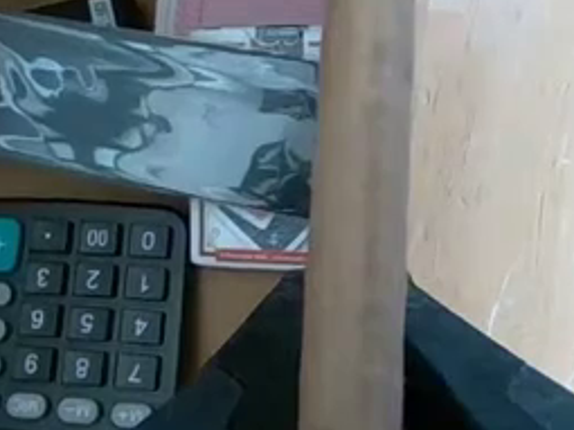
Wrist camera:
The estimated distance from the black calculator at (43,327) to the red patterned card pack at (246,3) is 13 centimeters.
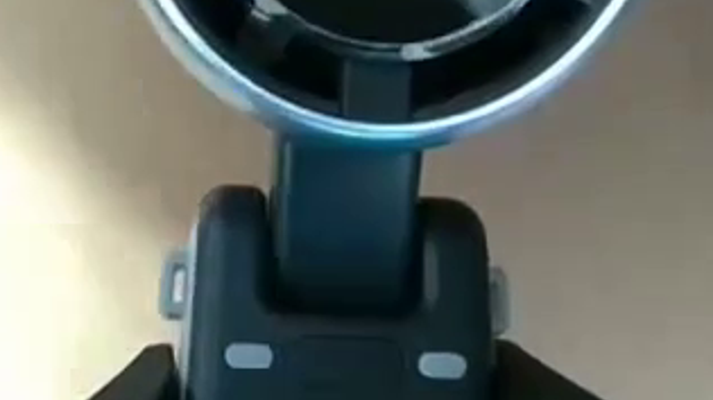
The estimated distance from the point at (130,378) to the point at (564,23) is 7 centimeters.
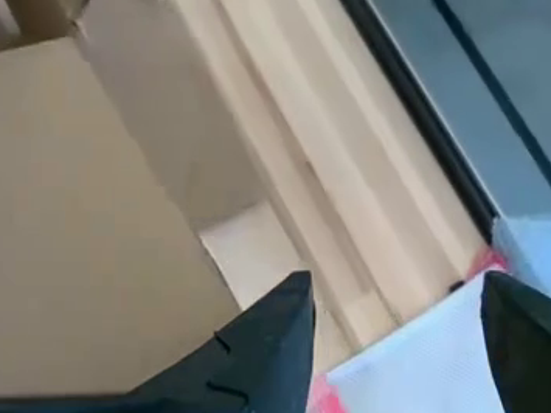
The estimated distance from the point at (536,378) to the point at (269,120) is 42 centimeters.
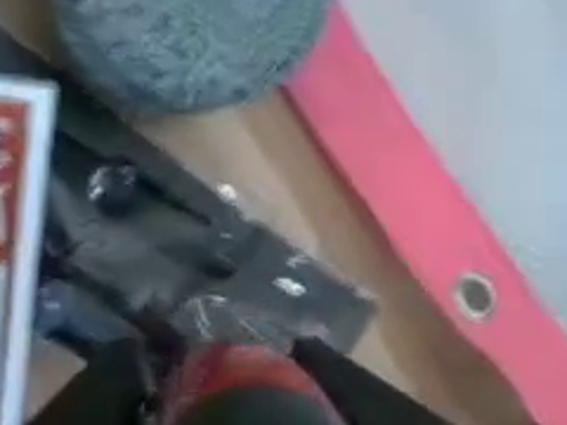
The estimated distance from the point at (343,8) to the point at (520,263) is 10 centimeters.
